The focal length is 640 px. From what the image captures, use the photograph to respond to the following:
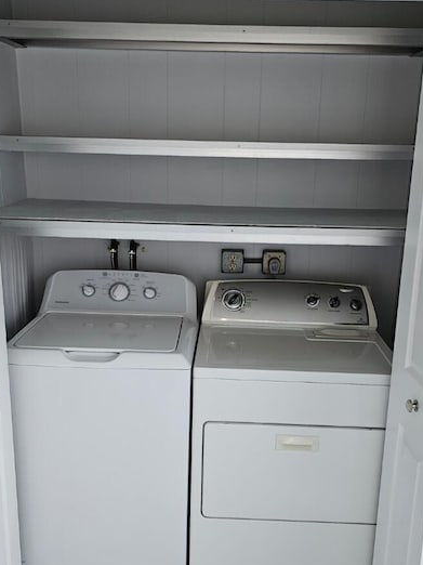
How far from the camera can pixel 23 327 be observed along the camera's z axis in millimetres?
2360

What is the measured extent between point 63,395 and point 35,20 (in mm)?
1243

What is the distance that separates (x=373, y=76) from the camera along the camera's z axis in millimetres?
2338

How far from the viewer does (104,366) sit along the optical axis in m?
1.98

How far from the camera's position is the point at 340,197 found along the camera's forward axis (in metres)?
2.46

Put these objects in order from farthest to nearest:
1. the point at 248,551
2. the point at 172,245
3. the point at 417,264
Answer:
the point at 172,245
the point at 248,551
the point at 417,264

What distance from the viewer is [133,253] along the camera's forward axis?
2.47m

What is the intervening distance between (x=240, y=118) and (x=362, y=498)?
1398 mm

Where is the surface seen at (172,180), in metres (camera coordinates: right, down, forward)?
(-0.15, -0.39, 2.46)

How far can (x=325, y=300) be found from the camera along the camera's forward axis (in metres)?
2.40

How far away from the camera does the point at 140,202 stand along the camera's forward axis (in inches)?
97.5

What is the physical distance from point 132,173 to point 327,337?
0.95m

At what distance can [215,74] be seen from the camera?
2362mm

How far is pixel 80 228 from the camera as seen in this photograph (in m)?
2.05

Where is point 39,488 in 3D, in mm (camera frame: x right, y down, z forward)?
(-562, 674, 2081)

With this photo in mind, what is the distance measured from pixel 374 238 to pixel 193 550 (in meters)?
1.19

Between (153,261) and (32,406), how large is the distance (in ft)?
2.52

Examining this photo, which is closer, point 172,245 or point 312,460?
point 312,460

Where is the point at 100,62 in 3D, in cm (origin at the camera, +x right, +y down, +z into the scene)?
(-40, -80, 236)

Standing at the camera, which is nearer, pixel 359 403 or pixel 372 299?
pixel 359 403

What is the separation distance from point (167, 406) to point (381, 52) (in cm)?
139

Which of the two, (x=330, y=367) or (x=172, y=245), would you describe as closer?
(x=330, y=367)

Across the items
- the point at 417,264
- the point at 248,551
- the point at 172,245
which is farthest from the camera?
the point at 172,245
